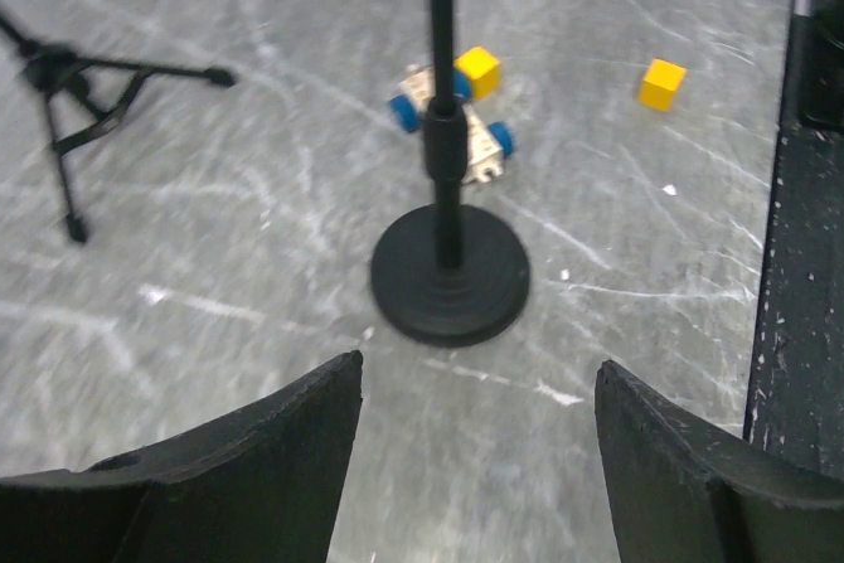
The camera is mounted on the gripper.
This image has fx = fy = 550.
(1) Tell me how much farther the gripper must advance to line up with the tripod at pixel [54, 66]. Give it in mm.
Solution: 275 mm
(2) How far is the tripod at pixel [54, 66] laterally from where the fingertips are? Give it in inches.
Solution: Left: 11.9 in
